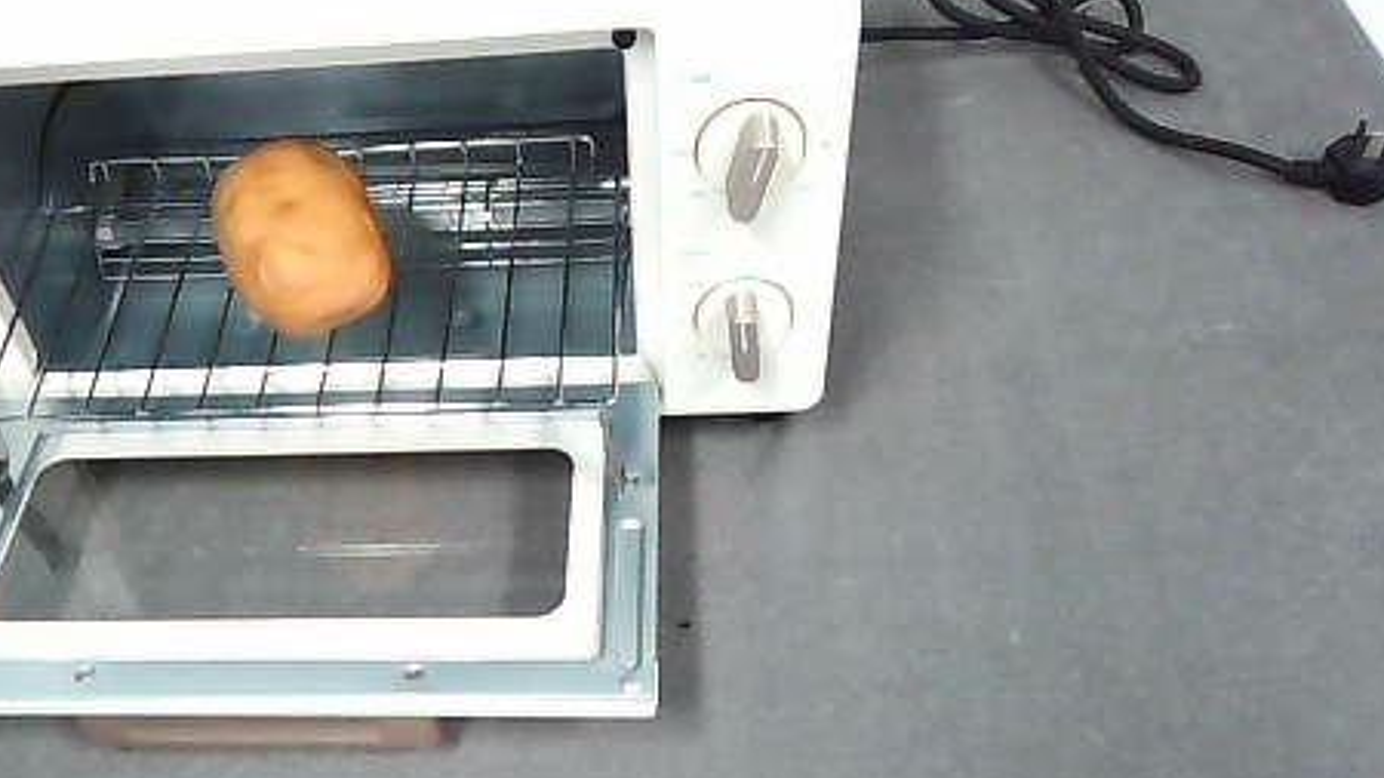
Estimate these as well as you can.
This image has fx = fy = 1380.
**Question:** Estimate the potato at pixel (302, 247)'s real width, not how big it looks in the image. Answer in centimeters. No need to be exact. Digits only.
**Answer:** 6

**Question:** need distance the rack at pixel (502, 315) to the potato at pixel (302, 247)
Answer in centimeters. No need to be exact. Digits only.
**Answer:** 12

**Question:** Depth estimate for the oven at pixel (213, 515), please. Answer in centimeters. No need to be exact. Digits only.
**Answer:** 60

